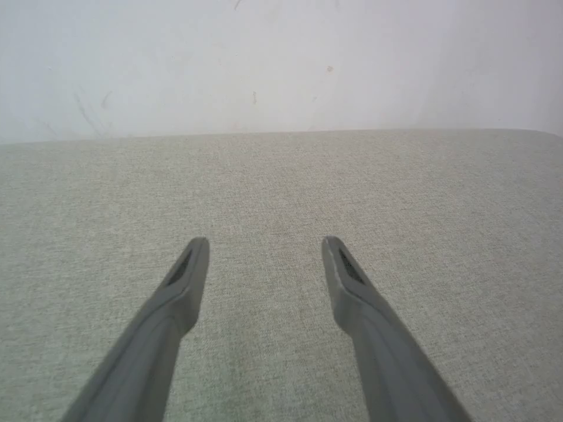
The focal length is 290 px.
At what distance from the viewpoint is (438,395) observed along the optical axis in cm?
5.0

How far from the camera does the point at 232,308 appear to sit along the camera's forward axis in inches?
6.18

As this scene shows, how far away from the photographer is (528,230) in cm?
22.9

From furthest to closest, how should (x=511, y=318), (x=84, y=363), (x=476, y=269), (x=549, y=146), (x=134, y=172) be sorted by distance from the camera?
(x=549, y=146) > (x=134, y=172) > (x=476, y=269) > (x=511, y=318) > (x=84, y=363)

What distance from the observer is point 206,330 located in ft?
0.481

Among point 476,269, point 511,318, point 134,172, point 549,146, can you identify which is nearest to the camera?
point 511,318

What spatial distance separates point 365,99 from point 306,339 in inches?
19.10

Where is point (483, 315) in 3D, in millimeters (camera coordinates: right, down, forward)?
(117, 61, 166)

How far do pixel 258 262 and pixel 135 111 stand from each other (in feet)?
1.269

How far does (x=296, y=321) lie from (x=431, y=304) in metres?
0.081

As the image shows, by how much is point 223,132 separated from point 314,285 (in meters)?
0.394

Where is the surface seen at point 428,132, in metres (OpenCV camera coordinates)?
(0.195, -0.104, 0.379)

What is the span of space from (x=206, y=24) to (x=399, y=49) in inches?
12.52

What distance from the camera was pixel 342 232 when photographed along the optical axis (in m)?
0.205

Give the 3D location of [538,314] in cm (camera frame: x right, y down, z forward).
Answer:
(15.5, 6.3, 17.1)

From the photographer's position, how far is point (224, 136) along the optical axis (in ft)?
1.107

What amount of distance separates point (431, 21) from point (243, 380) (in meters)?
0.571

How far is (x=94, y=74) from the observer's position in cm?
39.2

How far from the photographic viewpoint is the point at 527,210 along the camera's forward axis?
9.82 inches

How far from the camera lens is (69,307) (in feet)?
0.495

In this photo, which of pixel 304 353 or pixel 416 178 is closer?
pixel 304 353

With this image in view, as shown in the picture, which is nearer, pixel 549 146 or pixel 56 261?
pixel 56 261

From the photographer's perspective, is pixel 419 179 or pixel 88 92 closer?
pixel 419 179
